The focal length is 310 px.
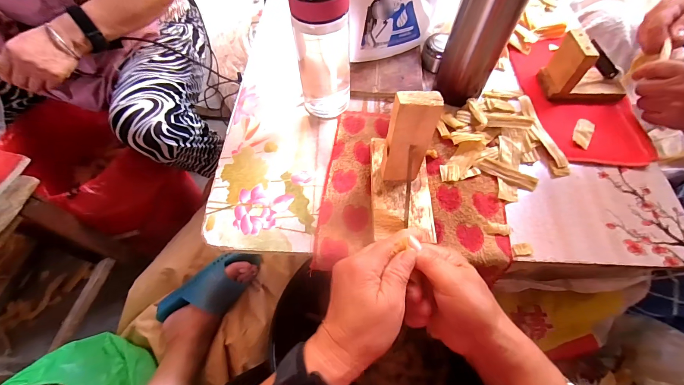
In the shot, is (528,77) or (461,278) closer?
(461,278)

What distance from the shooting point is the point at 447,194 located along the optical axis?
0.393m

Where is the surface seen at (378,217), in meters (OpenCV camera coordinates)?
(0.043, 0.030, 0.357)

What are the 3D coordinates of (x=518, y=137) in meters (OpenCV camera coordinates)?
(0.246, -0.077, 0.425)

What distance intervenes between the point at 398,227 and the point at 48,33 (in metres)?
0.619

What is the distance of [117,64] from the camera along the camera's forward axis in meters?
0.574

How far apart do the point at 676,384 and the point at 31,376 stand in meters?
1.025

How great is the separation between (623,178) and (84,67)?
95.5 centimetres

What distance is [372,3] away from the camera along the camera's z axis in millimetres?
414

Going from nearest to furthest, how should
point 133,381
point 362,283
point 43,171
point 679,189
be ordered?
point 362,283
point 679,189
point 133,381
point 43,171

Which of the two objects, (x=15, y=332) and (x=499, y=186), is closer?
(x=499, y=186)

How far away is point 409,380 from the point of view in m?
0.511

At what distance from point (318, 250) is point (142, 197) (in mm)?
508

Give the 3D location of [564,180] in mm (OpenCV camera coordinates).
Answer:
(292, -16, 400)

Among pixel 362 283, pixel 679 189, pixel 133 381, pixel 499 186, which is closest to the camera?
pixel 362 283

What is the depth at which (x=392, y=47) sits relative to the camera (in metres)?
0.477

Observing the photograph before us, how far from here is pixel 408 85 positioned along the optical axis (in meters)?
0.471

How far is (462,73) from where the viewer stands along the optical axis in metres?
0.431

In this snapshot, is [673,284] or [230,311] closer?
[673,284]

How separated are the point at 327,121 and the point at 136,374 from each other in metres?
0.555

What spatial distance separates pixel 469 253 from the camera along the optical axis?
35.5 cm

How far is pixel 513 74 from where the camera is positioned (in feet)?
1.636

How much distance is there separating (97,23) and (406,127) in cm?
55.4
